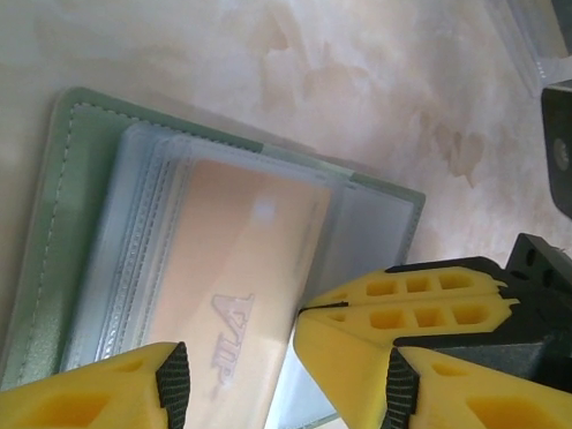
1. what is distance of the card holder at (45, 232) to the camera
(Unit: cm)
9.9
2. what is distance of the point at (249, 4) to the camera
(Unit: cm)
12.0
3. what is distance of the table at (212, 24) to the camera
(Unit: cm)
11.4
4. what is distance of the point at (12, 78) to the camera
(Unit: cm)
8.7
5. what is distance of the orange card at (241, 255) to the camera
(Unit: cm)
12.6
6. what is distance of the point at (100, 388) to the camera
(Unit: cm)
7.1
